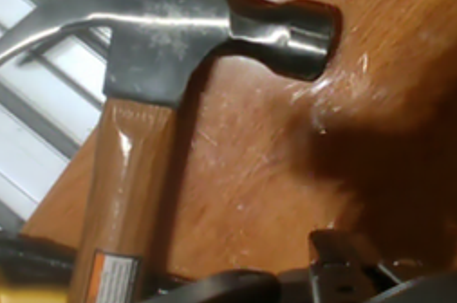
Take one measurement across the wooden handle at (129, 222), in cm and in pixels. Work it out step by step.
Actual span ~ 2.7 cm
Edges: (86, 214), (155, 227)
Span in the image = sqrt((155 - 86)**2 + (227 - 214)**2) = 70 px
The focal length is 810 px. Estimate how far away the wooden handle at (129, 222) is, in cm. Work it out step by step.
Depth = focal length * actual span / span in the image = 810 * 2.7 / 70 = 31.2 cm
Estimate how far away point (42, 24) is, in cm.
29.6
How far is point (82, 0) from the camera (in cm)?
29.4
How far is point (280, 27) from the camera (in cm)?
29.9
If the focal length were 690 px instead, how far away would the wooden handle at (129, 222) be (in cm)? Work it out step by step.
Depth = focal length * actual span / span in the image = 690 * 2.7 / 70 = 26.6 cm
